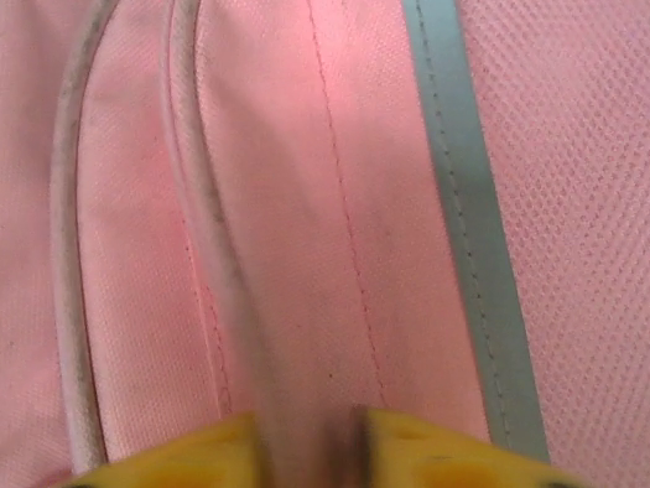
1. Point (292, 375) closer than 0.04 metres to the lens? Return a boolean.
False
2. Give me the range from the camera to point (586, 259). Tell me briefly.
It's roughly 0.090 metres from the lens.
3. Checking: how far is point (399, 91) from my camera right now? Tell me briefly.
Point (399, 91) sits about 0.097 metres away.
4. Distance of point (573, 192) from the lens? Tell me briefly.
Around 0.092 metres.
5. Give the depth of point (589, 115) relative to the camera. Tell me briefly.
It's roughly 0.094 metres from the lens.
